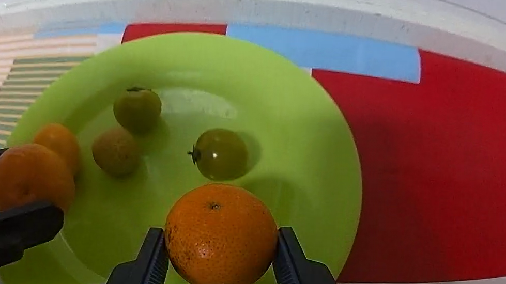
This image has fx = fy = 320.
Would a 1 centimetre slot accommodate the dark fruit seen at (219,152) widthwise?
no
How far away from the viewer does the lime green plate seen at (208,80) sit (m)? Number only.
0.207
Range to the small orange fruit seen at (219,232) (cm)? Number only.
9.8
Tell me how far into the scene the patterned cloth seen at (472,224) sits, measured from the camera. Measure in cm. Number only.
14.8
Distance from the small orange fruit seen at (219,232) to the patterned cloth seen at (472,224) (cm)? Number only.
16.5
